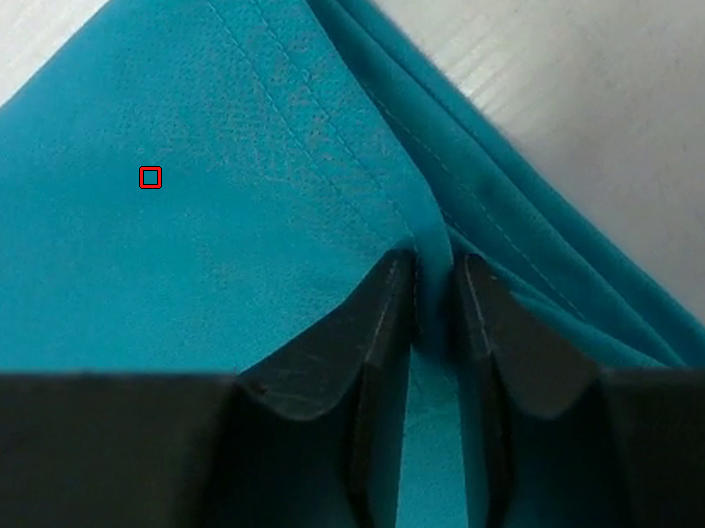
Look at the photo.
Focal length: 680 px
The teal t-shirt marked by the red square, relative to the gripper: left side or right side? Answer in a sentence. To reach the teal t-shirt marked by the red square, the hand has to go left.
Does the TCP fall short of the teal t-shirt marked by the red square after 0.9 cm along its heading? yes
